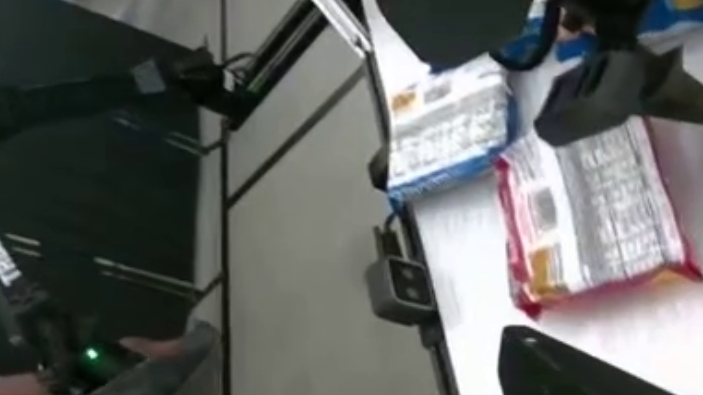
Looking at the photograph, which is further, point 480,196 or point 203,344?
point 480,196

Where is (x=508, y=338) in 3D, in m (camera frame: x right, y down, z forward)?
(0.027, 0.025, 0.104)

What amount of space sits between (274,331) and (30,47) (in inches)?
71.91

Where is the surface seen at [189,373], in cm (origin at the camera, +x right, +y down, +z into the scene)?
(-2.3, 2.5, 8.1)

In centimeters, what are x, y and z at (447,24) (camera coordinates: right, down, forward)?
(4.1, -7.4, 27.1)

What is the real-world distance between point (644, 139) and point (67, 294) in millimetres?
2326

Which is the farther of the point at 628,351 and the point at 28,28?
the point at 28,28

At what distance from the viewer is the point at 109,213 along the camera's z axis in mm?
2546

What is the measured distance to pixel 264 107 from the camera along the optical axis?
8.795 ft

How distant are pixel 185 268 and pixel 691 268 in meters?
2.533

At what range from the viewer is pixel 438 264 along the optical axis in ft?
1.597

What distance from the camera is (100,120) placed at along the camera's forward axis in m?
2.759

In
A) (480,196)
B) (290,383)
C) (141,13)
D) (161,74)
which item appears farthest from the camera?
(141,13)

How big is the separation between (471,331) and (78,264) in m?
2.253

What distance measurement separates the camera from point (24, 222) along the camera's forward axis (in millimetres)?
2271

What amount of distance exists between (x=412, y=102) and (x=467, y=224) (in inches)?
4.71

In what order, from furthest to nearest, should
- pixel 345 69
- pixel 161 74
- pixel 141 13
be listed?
pixel 141 13, pixel 345 69, pixel 161 74

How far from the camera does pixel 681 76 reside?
0.310m

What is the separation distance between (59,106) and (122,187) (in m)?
2.080

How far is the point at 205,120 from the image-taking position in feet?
10.384

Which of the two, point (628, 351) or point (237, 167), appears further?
point (237, 167)

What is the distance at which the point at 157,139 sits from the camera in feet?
9.611

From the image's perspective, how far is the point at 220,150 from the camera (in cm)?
293.2
